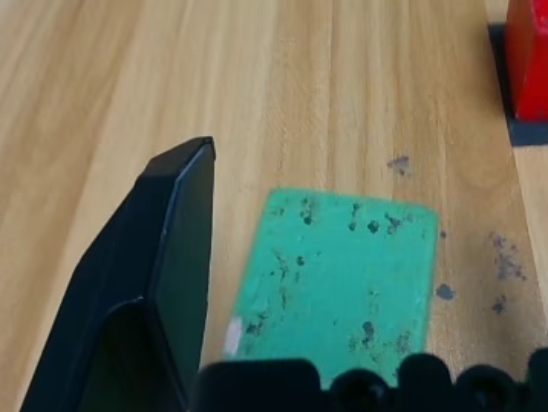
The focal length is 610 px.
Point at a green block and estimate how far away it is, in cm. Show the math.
Position in the image: (335, 287)
Edge pixels: (245, 276), (428, 305)
Span in the image = √((428 - 245)² + (305 - 276)²) = 185 px
Real span ≈ 3.9 cm
Distance = focal length · real span / span in the image = 610 · 3.9 / 185 = 12.9 cm
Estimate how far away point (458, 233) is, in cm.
17.5
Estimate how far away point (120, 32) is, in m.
0.246
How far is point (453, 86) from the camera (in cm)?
21.0
